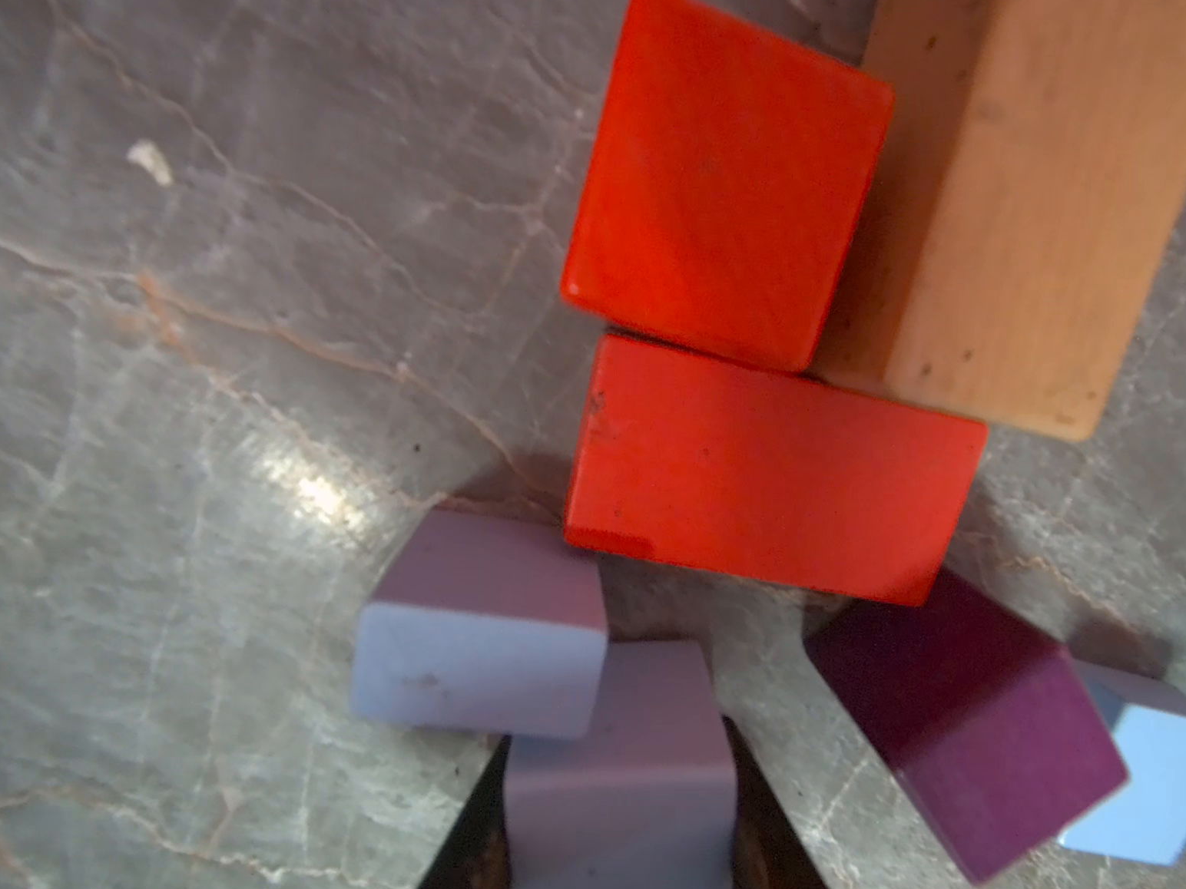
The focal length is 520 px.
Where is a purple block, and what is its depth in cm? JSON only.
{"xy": [960, 691], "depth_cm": 7.4}
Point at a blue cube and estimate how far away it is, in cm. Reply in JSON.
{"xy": [1175, 738], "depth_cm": 9.6}
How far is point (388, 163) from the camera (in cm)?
7.5
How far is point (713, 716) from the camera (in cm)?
7.8
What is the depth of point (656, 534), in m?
0.076
